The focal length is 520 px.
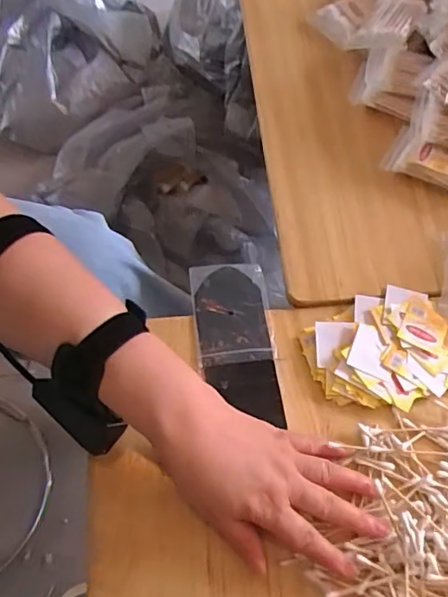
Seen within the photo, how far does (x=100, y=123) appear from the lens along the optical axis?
1.156 meters

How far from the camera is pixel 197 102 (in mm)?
1254

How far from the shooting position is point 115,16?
1.403m

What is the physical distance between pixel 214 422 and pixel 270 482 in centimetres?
5.7

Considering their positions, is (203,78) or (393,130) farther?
(203,78)

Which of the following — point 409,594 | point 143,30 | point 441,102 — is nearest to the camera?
point 409,594

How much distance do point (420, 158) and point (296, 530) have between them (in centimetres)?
38.2

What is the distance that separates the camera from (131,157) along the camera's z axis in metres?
0.992

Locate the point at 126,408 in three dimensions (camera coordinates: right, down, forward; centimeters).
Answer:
(-6.4, 7.5, 35.2)

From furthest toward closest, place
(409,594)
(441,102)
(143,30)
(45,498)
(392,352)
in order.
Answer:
(143,30) > (45,498) > (441,102) > (392,352) > (409,594)

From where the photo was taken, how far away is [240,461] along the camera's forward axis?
34.7 cm

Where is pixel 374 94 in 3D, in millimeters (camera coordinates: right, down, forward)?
(162, -211, 578)

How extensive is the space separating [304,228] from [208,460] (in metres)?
0.268

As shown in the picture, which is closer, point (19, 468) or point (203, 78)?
point (19, 468)

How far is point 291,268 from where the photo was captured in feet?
1.622

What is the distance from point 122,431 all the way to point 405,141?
0.399 metres

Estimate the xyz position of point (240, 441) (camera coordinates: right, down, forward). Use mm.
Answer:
(12, 101, 357)

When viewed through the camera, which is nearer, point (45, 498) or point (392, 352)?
point (392, 352)

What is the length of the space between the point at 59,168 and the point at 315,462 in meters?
0.812

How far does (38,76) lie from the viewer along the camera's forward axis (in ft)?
4.136

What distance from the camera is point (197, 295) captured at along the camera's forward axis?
48.4cm

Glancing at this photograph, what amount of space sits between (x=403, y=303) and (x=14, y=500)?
758mm

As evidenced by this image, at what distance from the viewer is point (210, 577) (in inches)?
14.08
